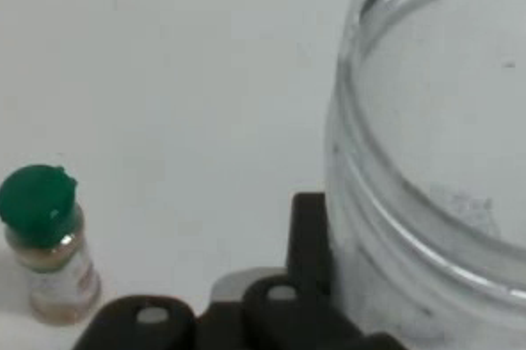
How far should the jaws open to grab the jar @ (41, 214) in millimetres? Roughly is fine. Use a full sentence. The jar @ (41, 214) is approximately 33 millimeters in width.
Work out how far the jar @ (41, 214) is from the camera's viewpoint. Answer in millimetres. Roughly is fine. Use a full sentence. From where the picture was taken, the jar @ (41, 214) is about 506 millimeters away.
